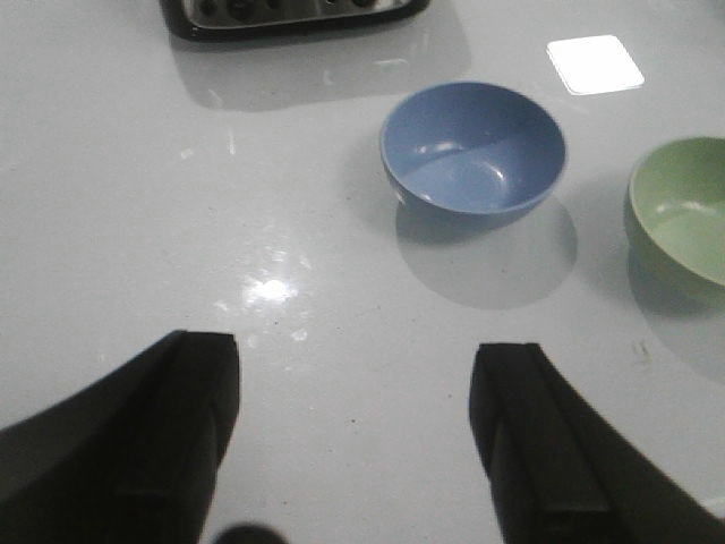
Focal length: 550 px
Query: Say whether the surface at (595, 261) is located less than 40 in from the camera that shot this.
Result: yep
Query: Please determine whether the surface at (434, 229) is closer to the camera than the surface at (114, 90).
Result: yep
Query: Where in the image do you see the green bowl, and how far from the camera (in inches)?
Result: (682, 221), 17 in
